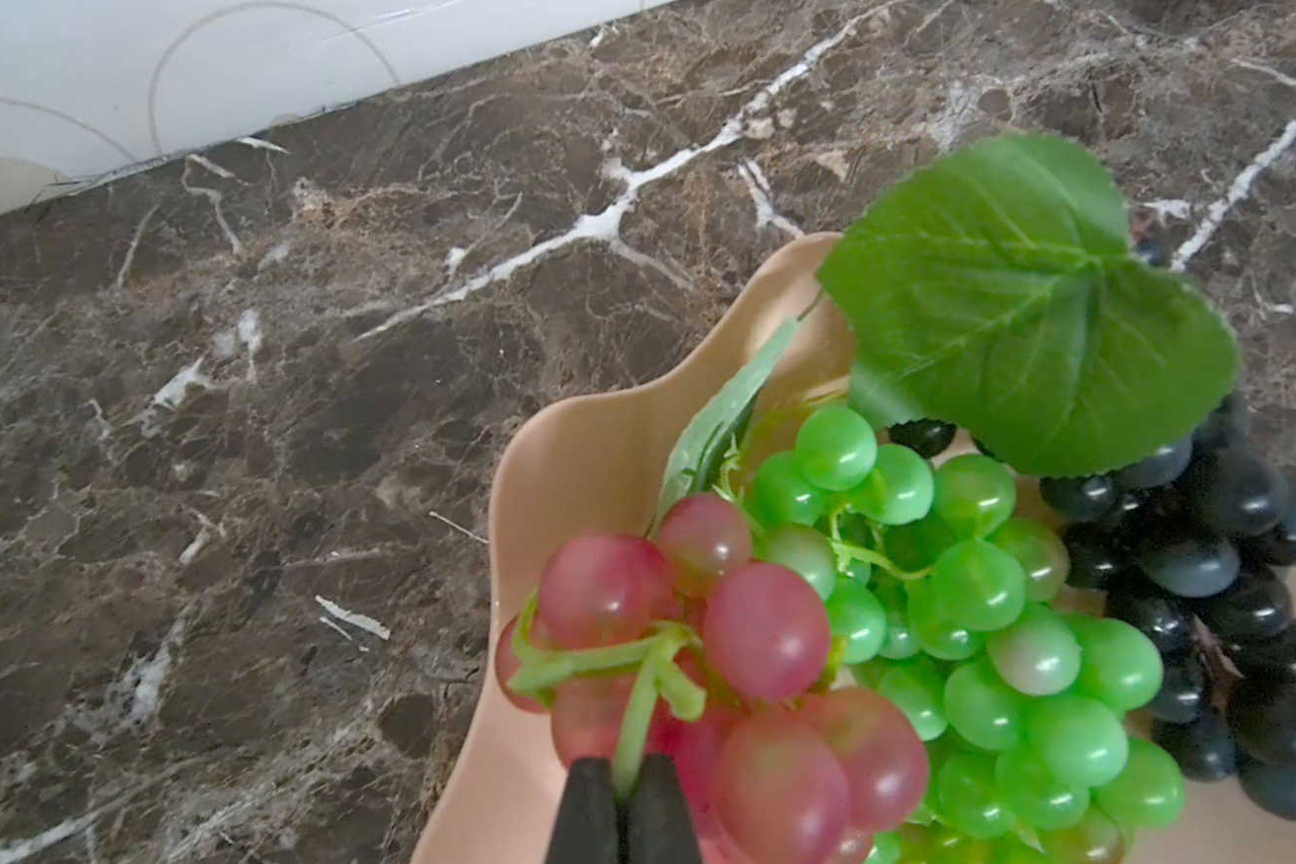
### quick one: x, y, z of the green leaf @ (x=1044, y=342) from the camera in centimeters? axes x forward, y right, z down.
(13.2, 8.5, -1.4)

